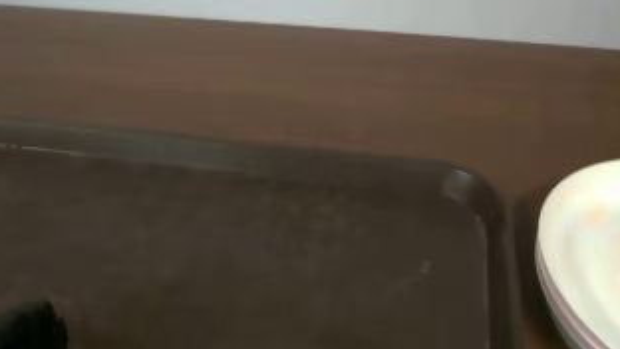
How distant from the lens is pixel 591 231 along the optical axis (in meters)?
0.35

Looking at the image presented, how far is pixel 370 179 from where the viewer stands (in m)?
0.41

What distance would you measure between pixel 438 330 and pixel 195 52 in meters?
0.36

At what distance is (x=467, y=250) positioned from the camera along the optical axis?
364mm

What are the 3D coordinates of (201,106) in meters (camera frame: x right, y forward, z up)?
(-0.083, 0.505, 0.054)

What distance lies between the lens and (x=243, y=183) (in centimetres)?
42.0

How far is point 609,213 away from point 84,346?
285mm

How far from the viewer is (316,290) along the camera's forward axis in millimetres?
344

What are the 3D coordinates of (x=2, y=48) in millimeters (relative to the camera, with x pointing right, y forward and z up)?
(-275, 595, 115)

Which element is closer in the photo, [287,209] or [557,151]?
[287,209]

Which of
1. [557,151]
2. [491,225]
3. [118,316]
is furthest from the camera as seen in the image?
[557,151]

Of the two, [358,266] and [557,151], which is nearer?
[358,266]

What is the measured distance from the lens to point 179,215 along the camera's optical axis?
0.40m

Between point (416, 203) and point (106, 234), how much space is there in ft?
0.60

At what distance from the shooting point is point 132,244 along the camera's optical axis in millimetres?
377

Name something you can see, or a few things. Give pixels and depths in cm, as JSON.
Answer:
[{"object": "tray", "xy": [134, 282], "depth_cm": 35.2}]

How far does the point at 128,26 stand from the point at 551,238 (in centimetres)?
46.7

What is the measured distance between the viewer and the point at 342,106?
50.2 cm
